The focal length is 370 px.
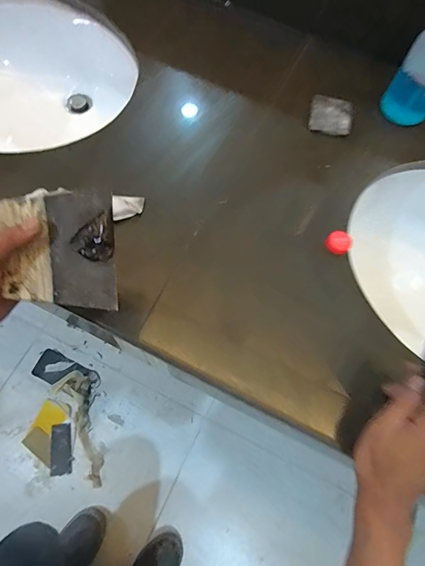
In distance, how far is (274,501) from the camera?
3.515 ft

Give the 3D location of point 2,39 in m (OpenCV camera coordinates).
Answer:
(-0.394, -0.457, 0.693)

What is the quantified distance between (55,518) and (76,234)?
103.9 cm

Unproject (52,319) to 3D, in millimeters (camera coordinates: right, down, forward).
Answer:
(-531, 123, 1231)

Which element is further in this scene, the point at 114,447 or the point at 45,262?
the point at 114,447

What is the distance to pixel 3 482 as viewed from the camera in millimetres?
1064

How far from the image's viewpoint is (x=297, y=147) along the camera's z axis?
52.4 centimetres

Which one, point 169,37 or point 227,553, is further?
point 227,553

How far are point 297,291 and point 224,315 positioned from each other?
10.9cm

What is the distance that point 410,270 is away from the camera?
692 mm

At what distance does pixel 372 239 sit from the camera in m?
0.66

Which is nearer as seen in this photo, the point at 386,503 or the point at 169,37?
the point at 386,503

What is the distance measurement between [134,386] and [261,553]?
0.59 m

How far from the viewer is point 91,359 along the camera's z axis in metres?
1.20

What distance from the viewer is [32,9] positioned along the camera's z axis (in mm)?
678

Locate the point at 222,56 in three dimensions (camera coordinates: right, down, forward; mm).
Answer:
(17, -378, 615)

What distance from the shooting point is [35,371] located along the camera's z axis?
117.2 cm

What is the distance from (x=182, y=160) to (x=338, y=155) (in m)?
0.22

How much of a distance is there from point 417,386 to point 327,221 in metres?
0.24

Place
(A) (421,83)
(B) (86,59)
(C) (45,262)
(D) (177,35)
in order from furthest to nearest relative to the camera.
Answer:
(B) (86,59)
(D) (177,35)
(A) (421,83)
(C) (45,262)

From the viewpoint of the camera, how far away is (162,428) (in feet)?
3.75

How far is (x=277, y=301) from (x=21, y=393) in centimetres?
98.4

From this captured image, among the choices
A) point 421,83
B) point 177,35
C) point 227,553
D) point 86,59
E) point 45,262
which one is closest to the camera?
point 45,262
